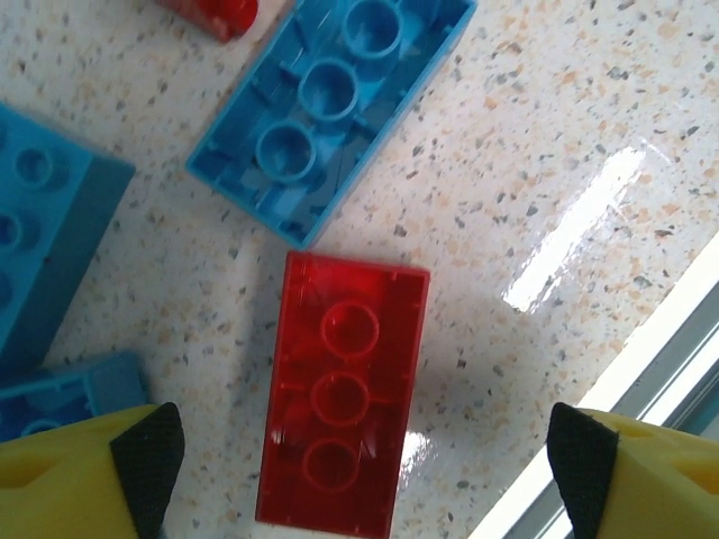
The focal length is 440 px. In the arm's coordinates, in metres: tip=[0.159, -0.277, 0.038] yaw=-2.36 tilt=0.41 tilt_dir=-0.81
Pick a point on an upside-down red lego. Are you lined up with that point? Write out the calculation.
Upside-down red lego: pixel (342, 404)
Going straight down, the gripper lands at: (365, 415)
Error right in the image ≈ -0.005 m
Error up in the image ≈ 0.002 m
Image right, in the arm's axes = (cos(yaw), sin(yaw)) = (cos(-2.36), sin(-2.36)) = (-0.710, -0.704)
Image up, in the arm's axes = (-sin(yaw), cos(yaw)) = (0.704, -0.710)
Move = error right × image right + error up × image up = -0.005 × (-0.710, -0.704) + 0.002 × (0.704, -0.710) = (0.005, 0.002) m
Target = tip + move = (0.159, -0.277) + (0.005, 0.002) = (0.164, -0.275) m
Length of the move = √(0.005² + 0.002²) = 0.005 m
Lined up (within 0.02 m)? 0.005 < 0.02, so yes
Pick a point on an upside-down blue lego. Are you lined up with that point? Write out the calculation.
Upside-down blue lego: pixel (327, 112)
Going straight down, the gripper lands at: (365, 415)
Error right in the image ≈ -0.009 m
Error up in the image ≈ 0.072 m
Image right, in the arm's axes = (cos(yaw), sin(yaw)) = (cos(-2.36), sin(-2.36)) = (-0.710, -0.704)
Image up, in the arm's axes = (-sin(yaw), cos(yaw)) = (0.704, -0.710)
Move = error right × image right + error up × image up = -0.009 × (-0.710, -0.704) + 0.072 × (0.704, -0.710) = (0.057, -0.045) m
Target = tip + move = (0.159, -0.277) + (0.057, -0.045) = (0.216, -0.322) m
Length of the move = √(0.057² + (-0.045)²) = 0.073 m
Lined up (within 0.02 m)? 0.073 ≥ 0.02, so no
